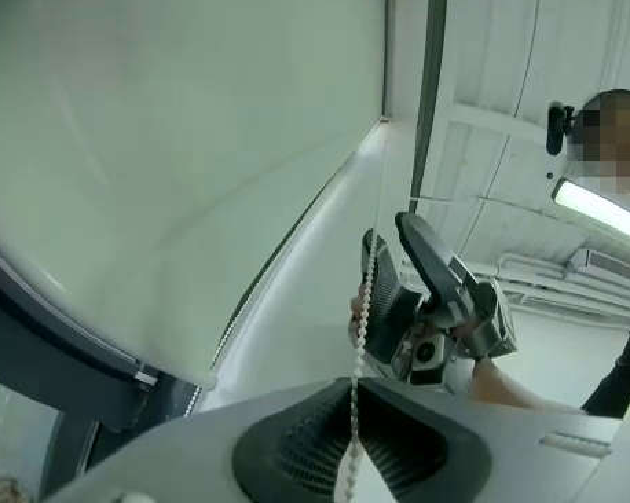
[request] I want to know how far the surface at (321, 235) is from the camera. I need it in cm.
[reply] 42.5 centimeters
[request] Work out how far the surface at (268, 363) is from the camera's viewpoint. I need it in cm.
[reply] 25.8 centimeters
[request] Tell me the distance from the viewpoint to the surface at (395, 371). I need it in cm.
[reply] 15.1 centimeters
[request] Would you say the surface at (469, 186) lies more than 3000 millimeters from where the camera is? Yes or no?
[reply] no
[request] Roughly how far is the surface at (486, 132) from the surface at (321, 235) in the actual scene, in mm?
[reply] 1548 millimeters
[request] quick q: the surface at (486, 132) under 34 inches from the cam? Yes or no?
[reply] no
